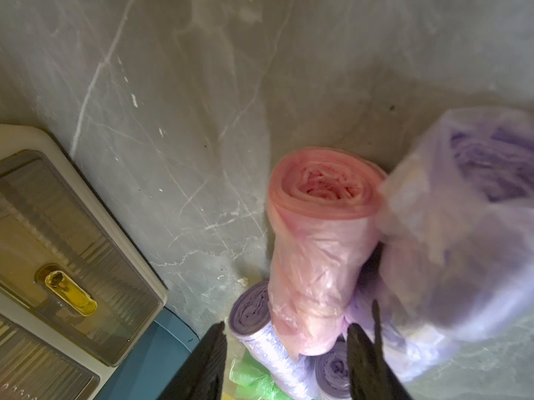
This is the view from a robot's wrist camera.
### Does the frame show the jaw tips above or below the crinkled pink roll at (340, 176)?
Below.

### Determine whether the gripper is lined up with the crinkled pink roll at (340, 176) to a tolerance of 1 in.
No.

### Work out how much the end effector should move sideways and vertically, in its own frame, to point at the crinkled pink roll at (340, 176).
Right: 0.7 in, up: 2.3 in.

